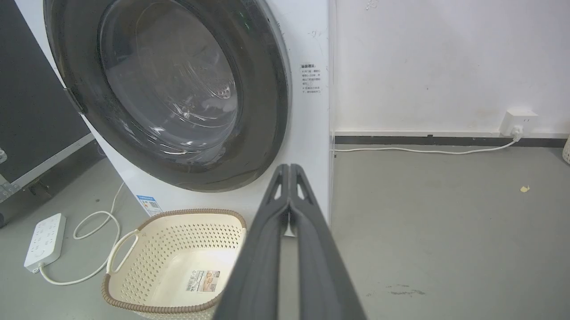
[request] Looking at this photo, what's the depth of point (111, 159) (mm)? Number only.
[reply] 607
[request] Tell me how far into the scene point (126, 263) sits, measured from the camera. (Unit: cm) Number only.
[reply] 50.8
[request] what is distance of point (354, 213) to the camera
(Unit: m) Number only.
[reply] 0.709
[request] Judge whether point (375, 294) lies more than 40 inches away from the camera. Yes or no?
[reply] No.
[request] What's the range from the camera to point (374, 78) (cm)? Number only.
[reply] 82.8
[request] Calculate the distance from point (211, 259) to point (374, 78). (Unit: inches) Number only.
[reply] 33.1
